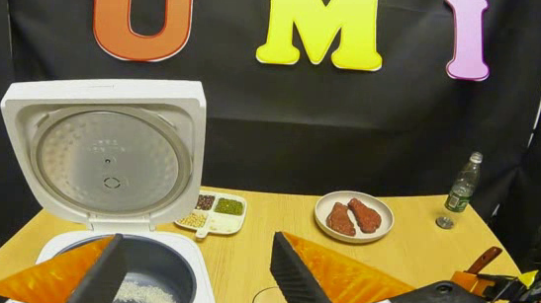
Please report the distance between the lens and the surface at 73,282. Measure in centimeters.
9
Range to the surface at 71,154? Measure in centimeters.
32
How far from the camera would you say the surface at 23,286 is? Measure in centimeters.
8
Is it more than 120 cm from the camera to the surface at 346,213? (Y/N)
N.
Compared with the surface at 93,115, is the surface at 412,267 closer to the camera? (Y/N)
N.
